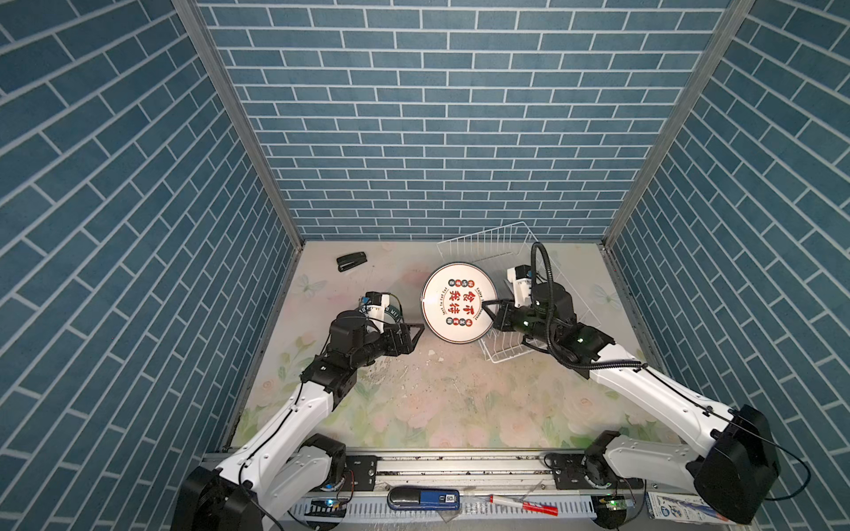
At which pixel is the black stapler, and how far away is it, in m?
(354, 259), 1.147 m
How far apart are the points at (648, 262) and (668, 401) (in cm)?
71.3
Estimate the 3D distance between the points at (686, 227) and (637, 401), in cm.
61.0
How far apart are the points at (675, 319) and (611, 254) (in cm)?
39.9
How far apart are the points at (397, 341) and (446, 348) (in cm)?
27.8
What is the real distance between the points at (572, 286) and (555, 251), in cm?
27.8
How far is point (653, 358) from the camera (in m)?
0.979
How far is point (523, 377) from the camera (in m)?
0.905
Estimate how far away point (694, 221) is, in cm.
85.5
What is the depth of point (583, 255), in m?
1.212
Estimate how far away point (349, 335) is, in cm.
60.6
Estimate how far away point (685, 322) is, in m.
0.885
